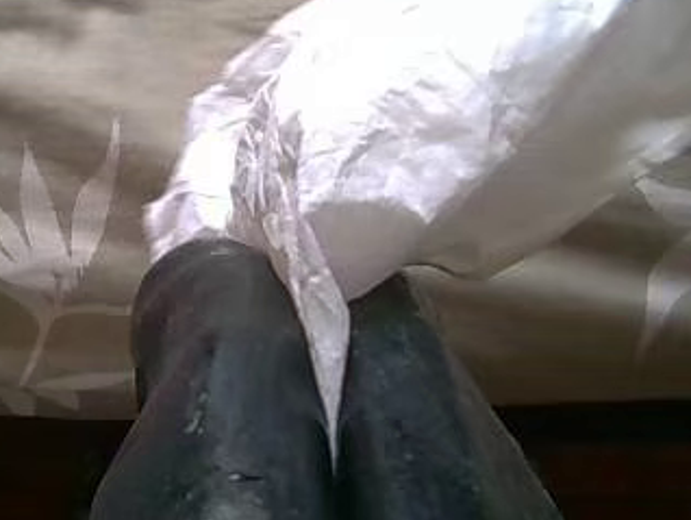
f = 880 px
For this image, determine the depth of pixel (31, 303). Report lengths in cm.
26.2

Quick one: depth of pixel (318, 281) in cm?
7.0

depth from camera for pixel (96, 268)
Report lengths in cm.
26.0

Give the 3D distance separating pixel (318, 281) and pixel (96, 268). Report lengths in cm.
20.4

